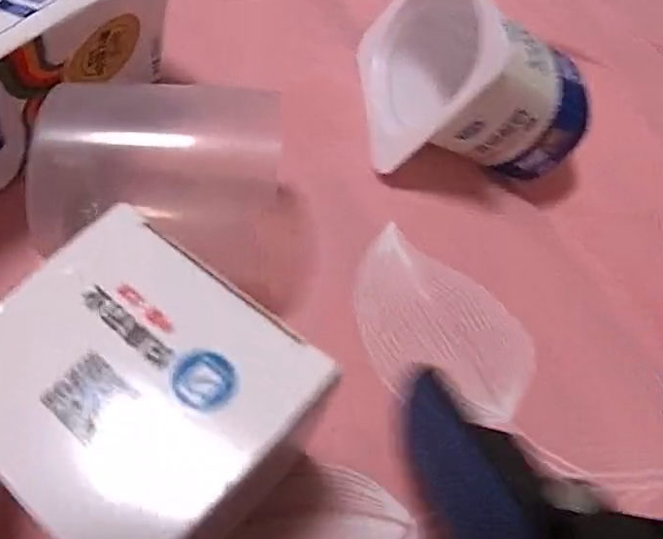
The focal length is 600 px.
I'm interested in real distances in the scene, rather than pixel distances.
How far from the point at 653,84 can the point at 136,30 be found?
25.1 centimetres

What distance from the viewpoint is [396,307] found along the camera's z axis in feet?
0.507

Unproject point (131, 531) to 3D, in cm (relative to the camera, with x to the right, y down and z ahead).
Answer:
(-2.3, 3.3, 6.6)

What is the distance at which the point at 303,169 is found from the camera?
17.4 cm

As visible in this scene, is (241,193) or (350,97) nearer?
(241,193)

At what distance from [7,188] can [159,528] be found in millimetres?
116

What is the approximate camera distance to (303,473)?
0.125 meters

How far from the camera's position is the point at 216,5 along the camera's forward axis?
0.693ft

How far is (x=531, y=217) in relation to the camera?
186 mm

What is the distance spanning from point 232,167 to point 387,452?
7.3 centimetres

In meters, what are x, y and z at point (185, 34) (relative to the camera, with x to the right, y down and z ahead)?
(-0.050, -0.084, 0.197)

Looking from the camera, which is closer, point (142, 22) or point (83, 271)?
point (83, 271)

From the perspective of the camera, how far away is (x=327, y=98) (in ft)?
0.640

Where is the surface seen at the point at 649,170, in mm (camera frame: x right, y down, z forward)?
(133, -36, 218)

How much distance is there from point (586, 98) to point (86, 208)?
0.160 meters

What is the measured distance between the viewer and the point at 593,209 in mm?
195

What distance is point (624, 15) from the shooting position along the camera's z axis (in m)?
0.307

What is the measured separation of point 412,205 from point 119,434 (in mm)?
124

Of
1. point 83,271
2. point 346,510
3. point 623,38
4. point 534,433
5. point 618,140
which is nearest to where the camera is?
point 83,271

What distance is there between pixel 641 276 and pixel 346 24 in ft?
0.476

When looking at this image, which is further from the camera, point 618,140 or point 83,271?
point 618,140

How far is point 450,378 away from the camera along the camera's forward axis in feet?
0.480

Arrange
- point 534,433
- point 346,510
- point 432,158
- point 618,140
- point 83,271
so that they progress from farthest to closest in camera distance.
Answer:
point 618,140 → point 432,158 → point 534,433 → point 346,510 → point 83,271
